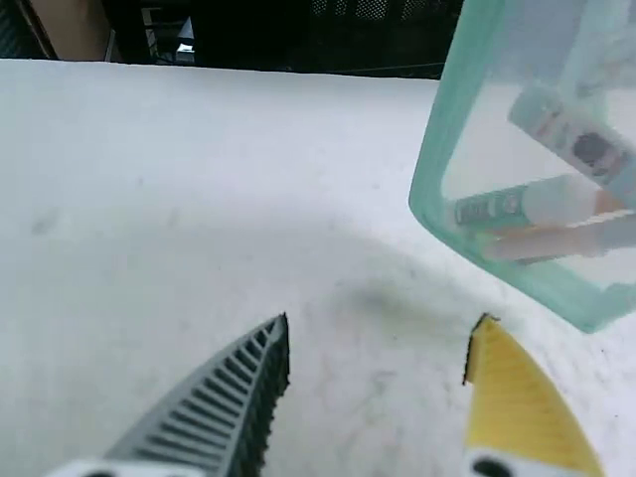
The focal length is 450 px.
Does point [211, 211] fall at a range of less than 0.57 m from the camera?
Yep.
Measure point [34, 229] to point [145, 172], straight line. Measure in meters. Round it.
0.08 m.
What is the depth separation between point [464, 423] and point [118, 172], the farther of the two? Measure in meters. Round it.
0.09 m.
